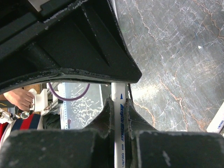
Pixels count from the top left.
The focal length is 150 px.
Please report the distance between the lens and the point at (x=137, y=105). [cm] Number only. 30.5
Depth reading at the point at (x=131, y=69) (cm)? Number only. 13.2
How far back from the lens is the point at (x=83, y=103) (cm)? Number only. 53.8
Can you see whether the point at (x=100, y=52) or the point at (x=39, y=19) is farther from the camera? point at (x=100, y=52)
